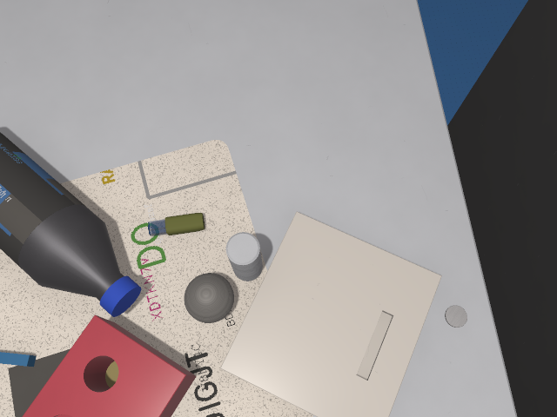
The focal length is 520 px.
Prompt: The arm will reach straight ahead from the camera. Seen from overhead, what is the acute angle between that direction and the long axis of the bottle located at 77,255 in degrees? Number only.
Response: 50

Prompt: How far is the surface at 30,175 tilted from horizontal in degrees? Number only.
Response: 45

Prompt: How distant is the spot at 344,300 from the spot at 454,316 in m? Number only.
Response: 0.094

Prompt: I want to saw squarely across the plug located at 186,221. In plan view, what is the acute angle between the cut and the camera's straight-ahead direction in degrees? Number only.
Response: 9

